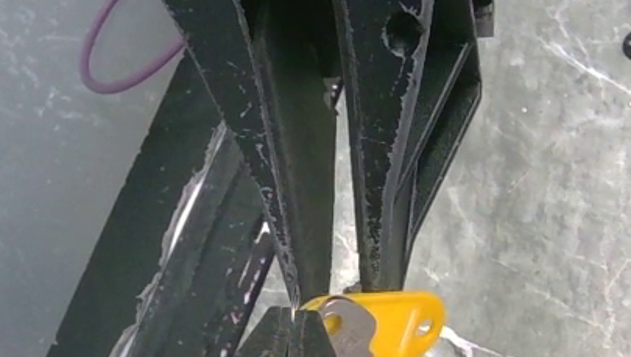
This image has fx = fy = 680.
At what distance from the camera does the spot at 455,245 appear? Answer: 40 cm.
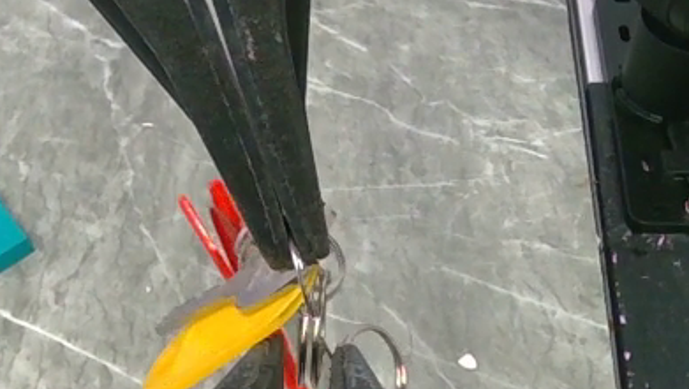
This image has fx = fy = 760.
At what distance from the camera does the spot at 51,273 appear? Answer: 44 cm.
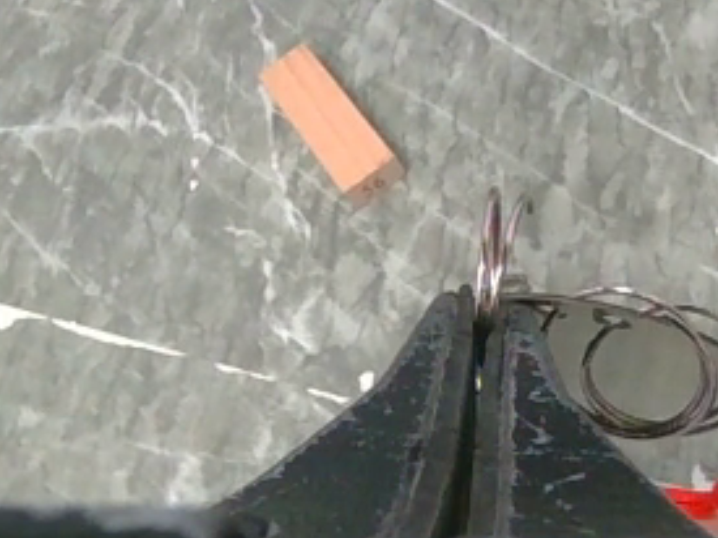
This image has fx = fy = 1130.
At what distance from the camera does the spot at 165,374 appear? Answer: 45 cm.
